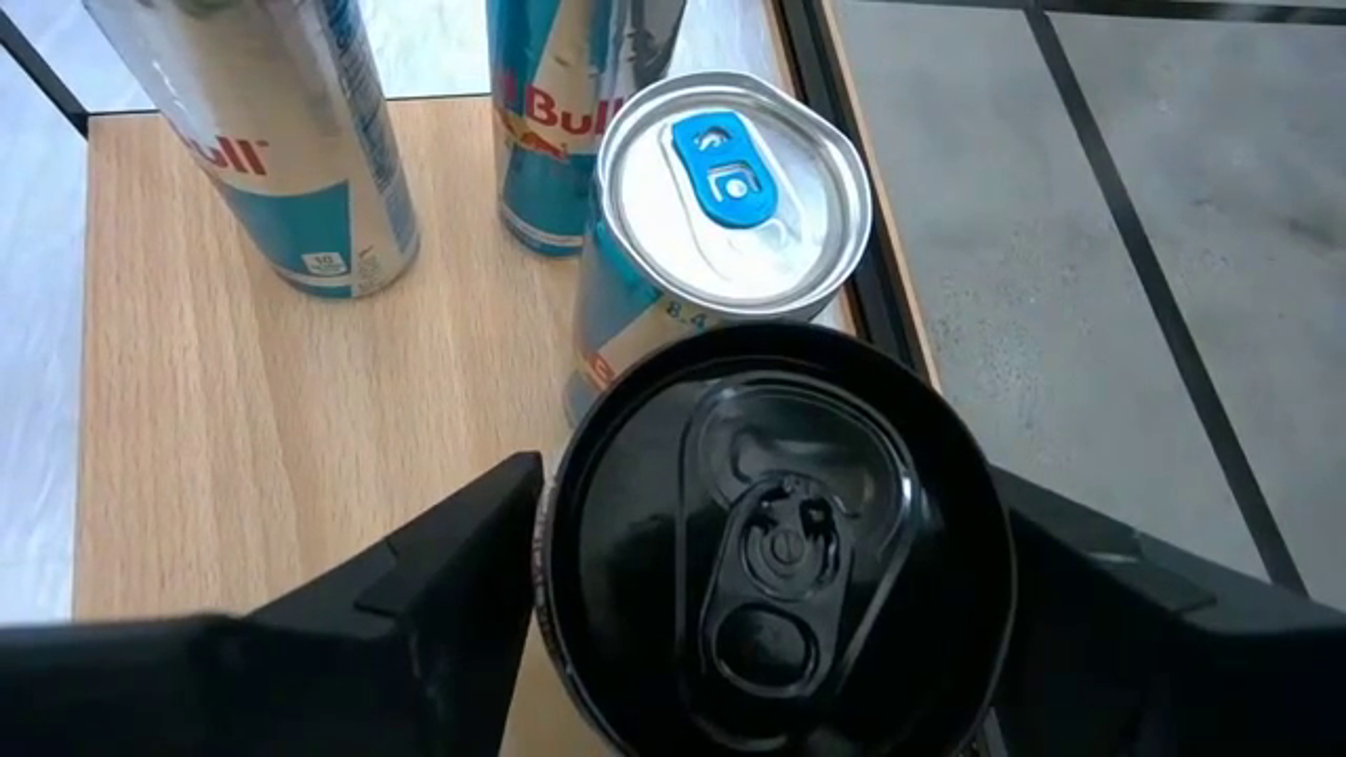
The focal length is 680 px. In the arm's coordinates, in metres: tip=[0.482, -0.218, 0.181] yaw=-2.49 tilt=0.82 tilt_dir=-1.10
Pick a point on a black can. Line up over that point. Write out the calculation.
Black can: pixel (768, 524)
Spot straight below the gripper: (737, 495)
Offset right in the image: about -0.005 m (measured parallel to the ground, though from here the point appears right of the landing spot)
Offset up in the image: about -0.011 m
Image right, in the arm's axes = (cos(yaw), sin(yaw)) = (cos(-2.49), sin(-2.49)) = (-0.795, -0.606)
Image up, in the arm's axes = (-sin(yaw), cos(yaw)) = (0.606, -0.795)
Move = offset right * image right + offset up * image up = -0.005 * (-0.795, -0.606) + (-0.011) * (0.606, -0.795) = (-0.003, 0.012) m
Goal = tip + move = (0.482, -0.218) + (-0.003, 0.012) = (0.479, -0.206) m
Distance to move = sqrt((-0.003)^2 + 0.012^2) = 0.012 m
Lined up already (within 0.02 m)? 0.012 < 0.02, so yes
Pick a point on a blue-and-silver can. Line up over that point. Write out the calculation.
Blue-and-silver can: pixel (724, 179)
Spot straight below the gripper: (737, 495)
Offset right in the image: about -0.003 m
Offset up in the image: about 0.057 m
Image right, in the arm's axes = (cos(yaw), sin(yaw)) = (cos(-2.49), sin(-2.49)) = (-0.795, -0.606)
Image up, in the arm's axes = (-sin(yaw), cos(yaw)) = (0.606, -0.795)
Move = offset right * image right + offset up * image up = -0.003 * (-0.795, -0.606) + 0.057 * (0.606, -0.795) = (0.037, -0.043) m
Goal = tip + move = (0.482, -0.218) + (0.037, -0.043) = (0.519, -0.261) m
Distance to move = sqrt(0.037^2 + (-0.043)^2) = 0.057 m
Lined up already (within 0.02 m)? 0.057 >= 0.02, so no
